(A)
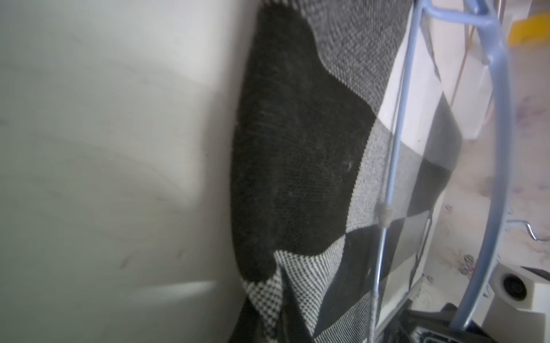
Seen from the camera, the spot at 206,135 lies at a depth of 6.1 centimetres.
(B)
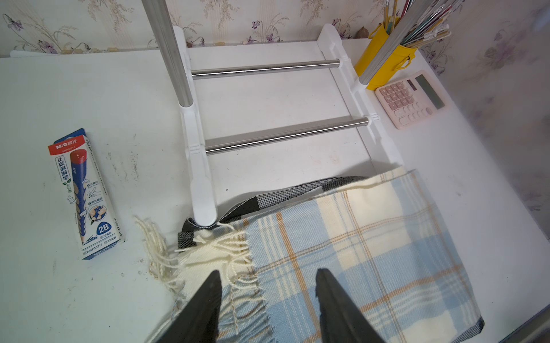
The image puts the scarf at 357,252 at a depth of 32.1 centimetres.
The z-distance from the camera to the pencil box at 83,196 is 28.4 centimetres.
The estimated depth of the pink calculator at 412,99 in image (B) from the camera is 48.1 centimetres.
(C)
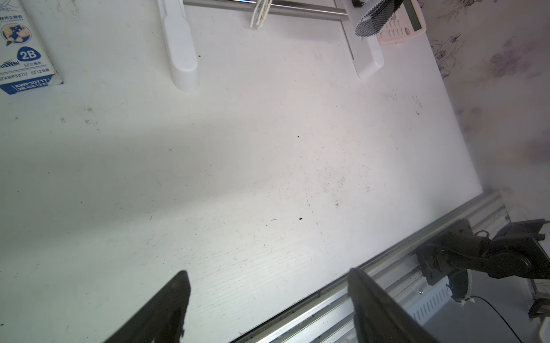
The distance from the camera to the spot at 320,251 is 31.1 centimetres.
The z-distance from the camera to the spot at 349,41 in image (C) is 41.3 centimetres.
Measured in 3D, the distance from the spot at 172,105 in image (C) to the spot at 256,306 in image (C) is 28.2 centimetres.
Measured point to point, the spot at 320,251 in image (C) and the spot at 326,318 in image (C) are 9.2 centimetres apart.
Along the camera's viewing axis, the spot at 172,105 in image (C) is 26.4 centimetres out.
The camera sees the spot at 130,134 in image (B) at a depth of 34.2 centimetres.
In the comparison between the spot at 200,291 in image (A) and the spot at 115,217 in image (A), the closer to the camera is the spot at 115,217 in image (A).
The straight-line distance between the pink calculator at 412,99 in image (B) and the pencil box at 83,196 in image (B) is 69.0 centimetres.
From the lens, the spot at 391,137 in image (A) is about 14.7 centimetres away.
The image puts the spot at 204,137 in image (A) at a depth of 6.0 centimetres.
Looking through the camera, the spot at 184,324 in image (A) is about 7.2 centimetres away.
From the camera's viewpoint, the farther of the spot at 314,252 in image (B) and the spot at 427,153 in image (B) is the spot at 427,153 in image (B).
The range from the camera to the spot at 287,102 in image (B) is 43.5 centimetres.
